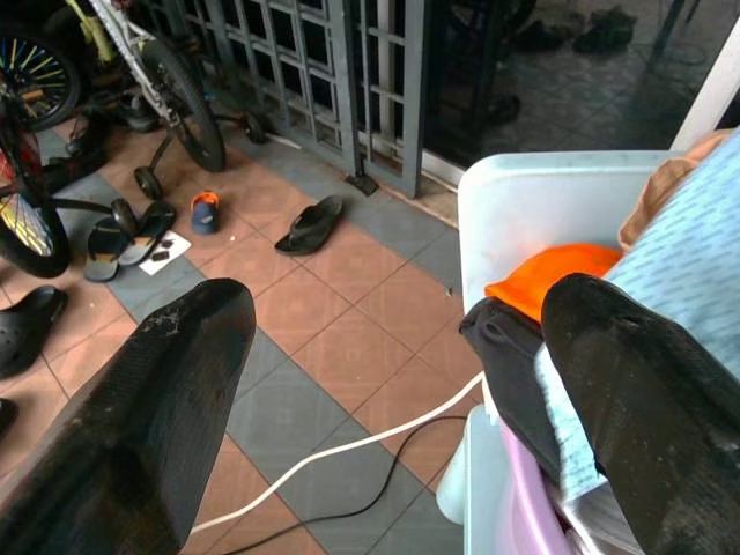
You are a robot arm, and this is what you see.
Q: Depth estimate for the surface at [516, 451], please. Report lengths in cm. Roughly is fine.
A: 25 cm or so.
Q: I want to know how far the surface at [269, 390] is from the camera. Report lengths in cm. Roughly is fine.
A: Depth: 93 cm.
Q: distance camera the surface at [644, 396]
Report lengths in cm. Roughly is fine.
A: 7 cm from the camera.
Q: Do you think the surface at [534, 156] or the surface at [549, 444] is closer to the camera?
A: The surface at [549, 444], it seems.
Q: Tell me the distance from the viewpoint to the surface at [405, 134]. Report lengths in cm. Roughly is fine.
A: That's 111 cm.
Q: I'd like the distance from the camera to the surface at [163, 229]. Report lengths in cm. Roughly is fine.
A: The depth is 120 cm.
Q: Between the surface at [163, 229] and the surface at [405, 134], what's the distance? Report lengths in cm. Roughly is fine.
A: 66 cm or so.
